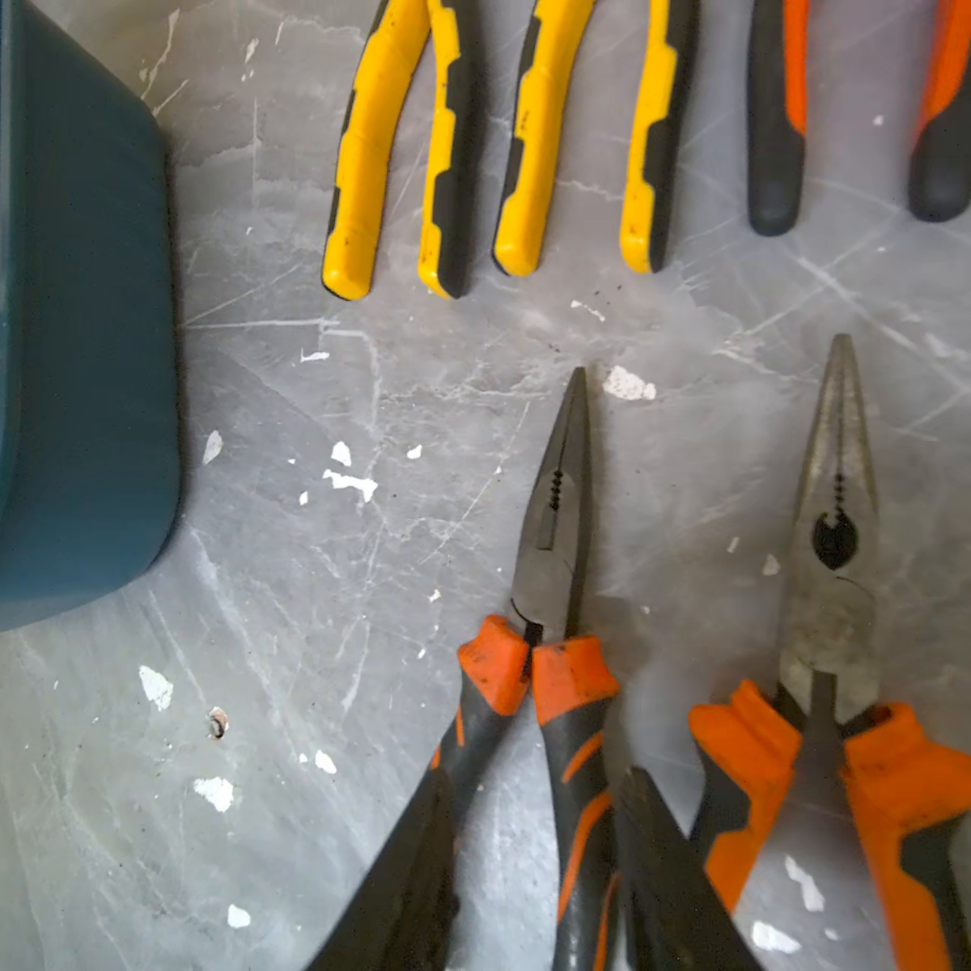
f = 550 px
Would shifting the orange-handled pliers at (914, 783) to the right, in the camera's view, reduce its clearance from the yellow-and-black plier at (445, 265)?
no
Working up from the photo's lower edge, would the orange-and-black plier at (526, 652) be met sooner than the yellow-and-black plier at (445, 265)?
yes
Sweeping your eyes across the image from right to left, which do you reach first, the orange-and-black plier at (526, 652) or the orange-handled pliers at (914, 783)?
the orange-handled pliers
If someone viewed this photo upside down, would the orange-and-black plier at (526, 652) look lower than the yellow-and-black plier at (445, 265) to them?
no
